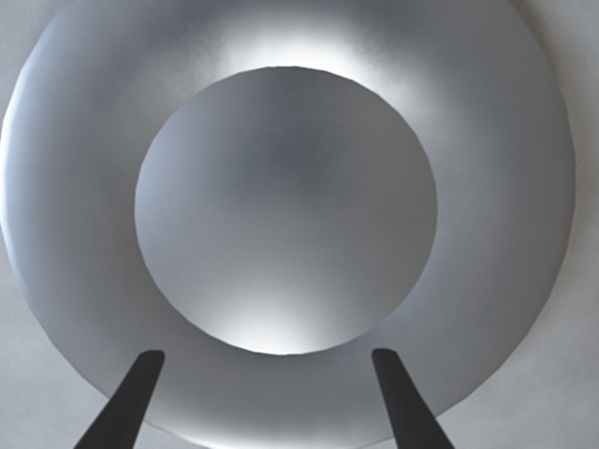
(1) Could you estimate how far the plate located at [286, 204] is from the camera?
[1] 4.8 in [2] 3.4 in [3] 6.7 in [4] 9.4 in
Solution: 3
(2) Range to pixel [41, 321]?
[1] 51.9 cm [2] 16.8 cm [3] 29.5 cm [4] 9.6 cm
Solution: 2
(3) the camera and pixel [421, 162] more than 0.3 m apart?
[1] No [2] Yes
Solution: 1
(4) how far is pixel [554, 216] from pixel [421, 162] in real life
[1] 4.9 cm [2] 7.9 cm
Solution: 1
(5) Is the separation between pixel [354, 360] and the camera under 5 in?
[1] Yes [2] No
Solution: 2
